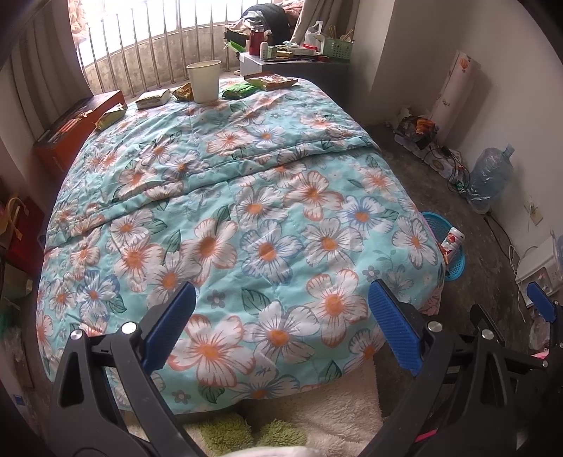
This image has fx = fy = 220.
> Is the separation between the spot at pixel (362, 101) and the camera under 90 inches? True or false?
True
> Given the bed near (267, 197) and the cup near (204, 80), return the one farther from the camera.
The cup
> depth of the spot at pixel (227, 388)
Answer in inches.
5.8 inches
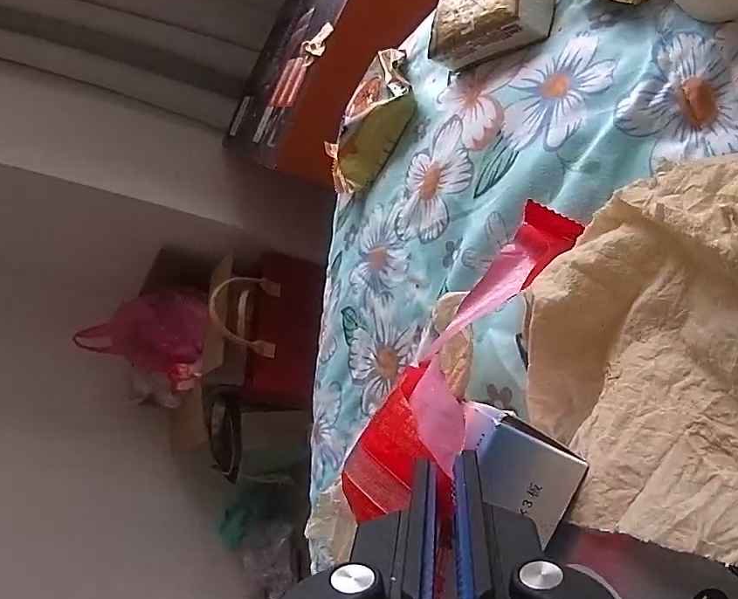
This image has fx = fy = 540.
> Is the separation between the spot at pixel (236, 17) and the camera under 30 inches? True or false?
False
> Given the spot at pixel (254, 49) and the crumpled beige tissue near (707, 361), return the one farther from the camera.
The spot at pixel (254, 49)
> depth of the spot at pixel (35, 463)
Answer in inches.
49.0 inches
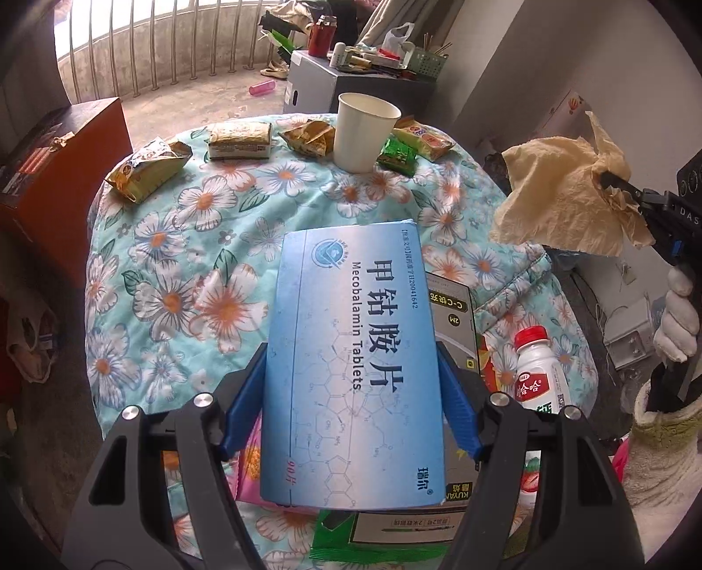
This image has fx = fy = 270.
> Is the separation between the spot at pixel (358, 114) and the camera under 14 inches? True or false?
True
> Given the crumpled yellowish tissue near (567, 198) and the milk bottle near (539, 374), return the one farther from the camera.
The milk bottle
> depth of the blue tablet box near (351, 360)
Answer in inches.
4.1 inches
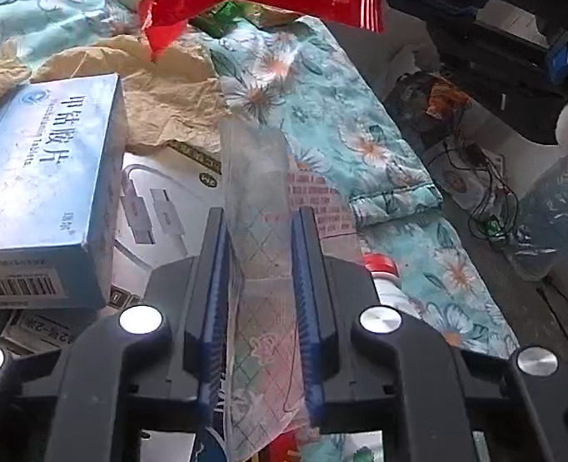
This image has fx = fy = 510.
> Is the separation between the spot at pixel (460, 180) and the camera under 100 inches? True or false?
True
> Given the blue box near (27, 203) and the spot at pixel (7, 137), return the one farther from the camera.
The spot at pixel (7, 137)
> depth of the spot at pixel (454, 104)
Answer in inches.
59.2 inches
